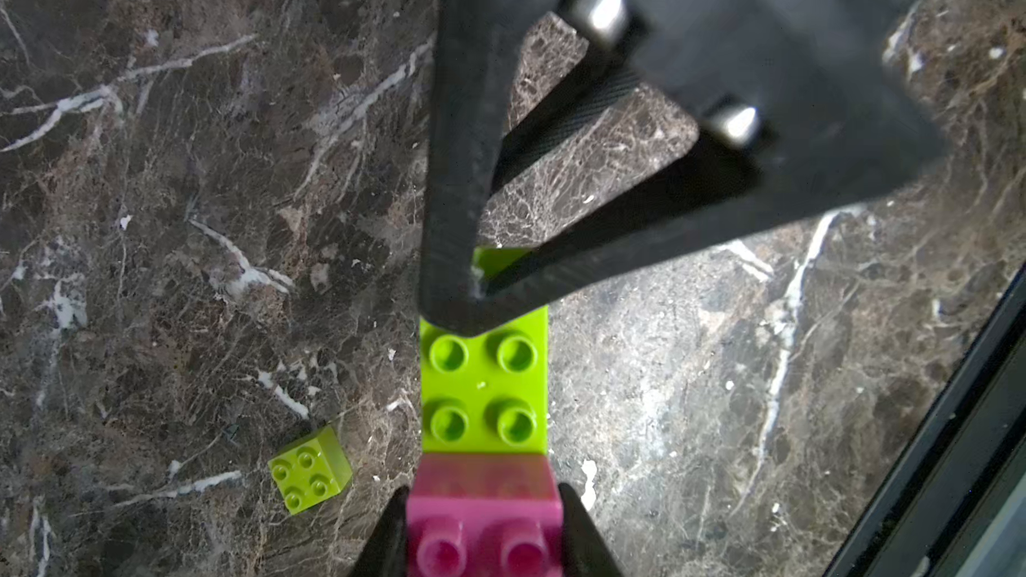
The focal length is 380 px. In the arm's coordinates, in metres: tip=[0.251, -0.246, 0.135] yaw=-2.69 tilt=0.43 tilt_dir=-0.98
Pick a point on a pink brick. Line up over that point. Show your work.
Pink brick: pixel (482, 506)
Going straight down, the gripper lands at: (475, 501)
Offset right in the picture ≈ 0.003 m
Offset up in the picture ≈ 0.009 m
Picture right, in the arm's axes = (cos(yaw), sin(yaw)) = (cos(-2.69), sin(-2.69)) = (-0.900, -0.436)
Picture up, in the arm's axes = (-sin(yaw), cos(yaw)) = (0.436, -0.900)
Move = offset right × picture right + offset up × picture up = 0.003 × (-0.900, -0.436) + 0.009 × (0.436, -0.900) = (0.001, -0.009) m
Goal = tip + move = (0.251, -0.246) + (0.001, -0.009) = (0.252, -0.255) m
Distance to move = √(0.001² + (-0.009)²) = 0.009 m
Lined up before moving (within 0.02 m)? 0.009 < 0.02, so yes
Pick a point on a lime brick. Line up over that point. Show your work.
Lime brick: pixel (310, 467)
Going straight down, the gripper lands at: (475, 501)
Offset right in the picture ≈ -0.095 m
Offset up in the picture ≈ -0.045 m (measured in the arm's xy plane; from this camera angle, the point appears above the landing spot)
Picture right, in the arm's axes = (cos(yaw), sin(yaw)) = (cos(-2.69), sin(-2.69)) = (-0.900, -0.436)
Picture up, in the arm's axes = (-sin(yaw), cos(yaw)) = (0.436, -0.900)
Move = offset right × picture right + offset up × picture up = -0.095 × (-0.900, -0.436) + (-0.045) × (0.436, -0.900) = (0.066, 0.082) m
Goal = tip + move = (0.251, -0.246) + (0.066, 0.082) = (0.317, -0.164) m
Distance to move = √(0.066² + 0.082²) = 0.105 m
Lined up before moving (within 0.02 m)? 0.105 ≥ 0.02, so no
